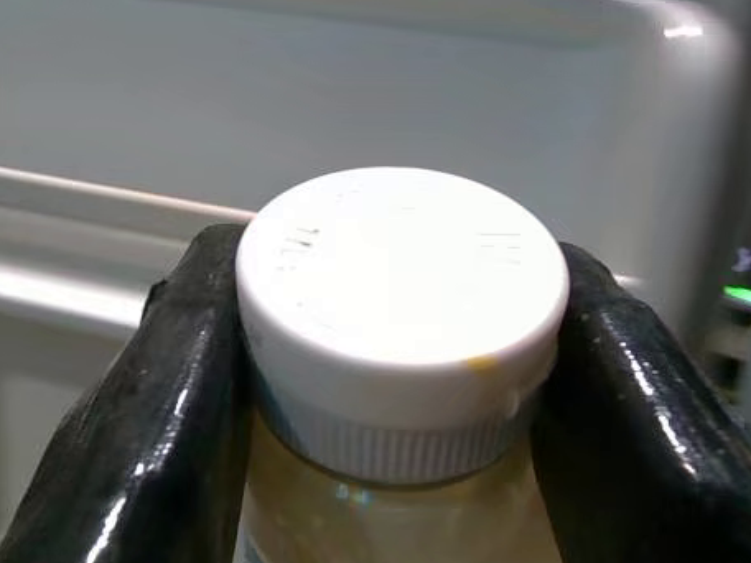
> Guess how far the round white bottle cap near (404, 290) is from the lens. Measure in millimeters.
Somewhere near 69 millimeters.
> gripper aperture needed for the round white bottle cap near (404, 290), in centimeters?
Somewhere near 3.2 centimeters.
